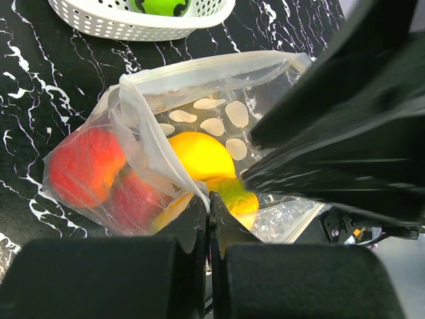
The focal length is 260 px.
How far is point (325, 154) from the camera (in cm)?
10.8
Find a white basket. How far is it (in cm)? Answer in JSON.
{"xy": [120, 23], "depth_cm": 25.8}
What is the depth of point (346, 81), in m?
0.122
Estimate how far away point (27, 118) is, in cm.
27.9
